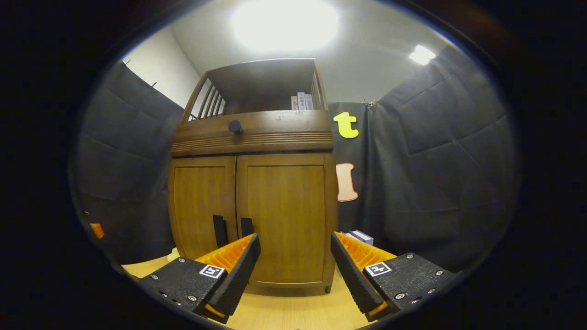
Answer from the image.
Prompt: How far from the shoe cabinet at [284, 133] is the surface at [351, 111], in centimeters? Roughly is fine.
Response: They're about 108 centimeters apart.

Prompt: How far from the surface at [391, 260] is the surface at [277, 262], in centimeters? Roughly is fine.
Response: They're about 39 centimeters apart.

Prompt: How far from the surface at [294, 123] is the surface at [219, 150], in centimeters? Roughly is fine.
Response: They're about 24 centimeters apart.

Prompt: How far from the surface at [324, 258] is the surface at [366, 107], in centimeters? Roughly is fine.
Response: They're about 140 centimeters apart.

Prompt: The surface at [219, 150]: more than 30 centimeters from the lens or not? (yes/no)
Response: Yes

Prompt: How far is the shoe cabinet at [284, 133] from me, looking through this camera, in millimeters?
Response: About 417 millimeters.

